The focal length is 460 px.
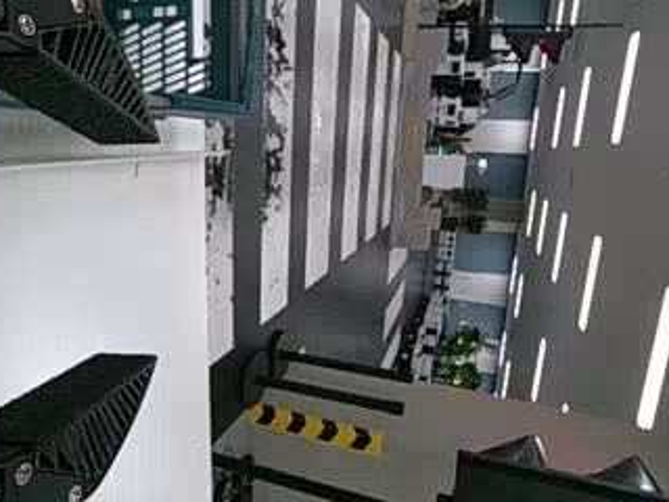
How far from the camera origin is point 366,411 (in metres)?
2.726

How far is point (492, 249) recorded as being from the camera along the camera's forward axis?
14.212 metres

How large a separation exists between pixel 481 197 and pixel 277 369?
12280mm

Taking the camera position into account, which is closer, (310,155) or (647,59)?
(310,155)

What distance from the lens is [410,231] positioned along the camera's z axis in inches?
268.74

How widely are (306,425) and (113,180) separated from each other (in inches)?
92.69

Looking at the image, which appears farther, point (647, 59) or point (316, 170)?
point (647, 59)

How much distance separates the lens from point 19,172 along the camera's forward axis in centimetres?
37.4

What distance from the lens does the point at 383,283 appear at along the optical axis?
6.602 meters

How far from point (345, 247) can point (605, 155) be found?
3979 millimetres

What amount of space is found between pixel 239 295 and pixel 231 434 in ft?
2.551

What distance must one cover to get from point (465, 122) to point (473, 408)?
7.606 m

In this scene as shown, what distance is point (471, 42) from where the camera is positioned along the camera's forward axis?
8994 mm

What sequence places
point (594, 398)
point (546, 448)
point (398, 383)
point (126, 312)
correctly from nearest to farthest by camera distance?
point (126, 312) → point (546, 448) → point (398, 383) → point (594, 398)

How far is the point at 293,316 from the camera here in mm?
3227

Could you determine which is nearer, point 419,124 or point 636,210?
point 636,210

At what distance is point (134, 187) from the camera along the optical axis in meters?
0.511

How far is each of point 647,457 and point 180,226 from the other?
2.885 metres

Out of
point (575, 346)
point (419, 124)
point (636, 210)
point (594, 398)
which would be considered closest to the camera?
point (636, 210)

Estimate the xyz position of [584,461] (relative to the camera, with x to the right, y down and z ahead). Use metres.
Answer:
(1.305, 1.103, 2.423)

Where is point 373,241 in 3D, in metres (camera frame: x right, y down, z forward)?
(0.465, -0.116, 5.600)

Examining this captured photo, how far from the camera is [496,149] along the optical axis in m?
13.657

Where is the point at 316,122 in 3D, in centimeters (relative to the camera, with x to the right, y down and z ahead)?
(-12.9, -90.9, 319.3)
